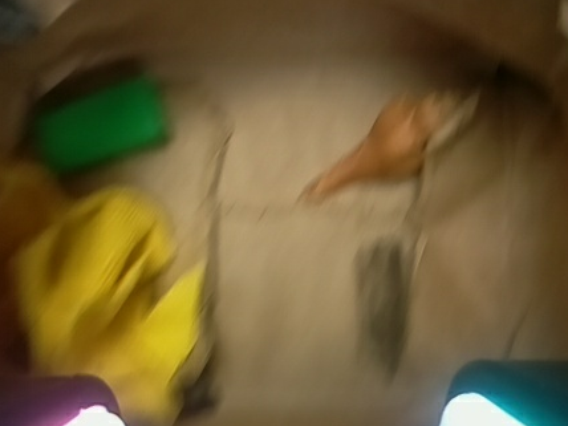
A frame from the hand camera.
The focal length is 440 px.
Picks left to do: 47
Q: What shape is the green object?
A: roughly rectangular
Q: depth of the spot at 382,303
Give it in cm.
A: Depth: 22.7 cm.
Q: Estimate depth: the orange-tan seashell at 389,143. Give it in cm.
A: That's 20.9 cm.
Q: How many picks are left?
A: 47 picks
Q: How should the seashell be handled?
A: Grip it gently around its wider part so it doesn't chip or slip.
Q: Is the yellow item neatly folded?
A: No, it is lying crumpled.
